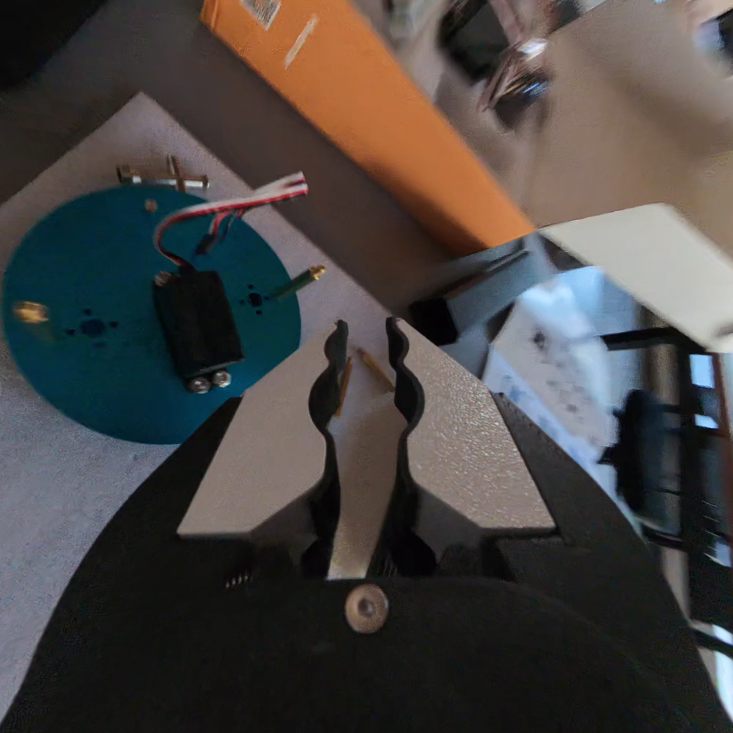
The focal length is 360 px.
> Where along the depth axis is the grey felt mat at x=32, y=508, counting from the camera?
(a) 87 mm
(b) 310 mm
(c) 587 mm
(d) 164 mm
d
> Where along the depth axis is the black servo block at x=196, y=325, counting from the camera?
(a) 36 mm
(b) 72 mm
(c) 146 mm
c
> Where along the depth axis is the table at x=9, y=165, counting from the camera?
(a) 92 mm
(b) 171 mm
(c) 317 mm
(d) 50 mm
b
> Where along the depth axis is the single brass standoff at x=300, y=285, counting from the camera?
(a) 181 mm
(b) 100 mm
a
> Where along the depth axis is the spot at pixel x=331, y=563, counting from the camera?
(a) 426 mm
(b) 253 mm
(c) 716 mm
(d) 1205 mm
b
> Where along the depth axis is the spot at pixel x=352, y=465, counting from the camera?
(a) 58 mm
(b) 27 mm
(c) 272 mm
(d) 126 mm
c
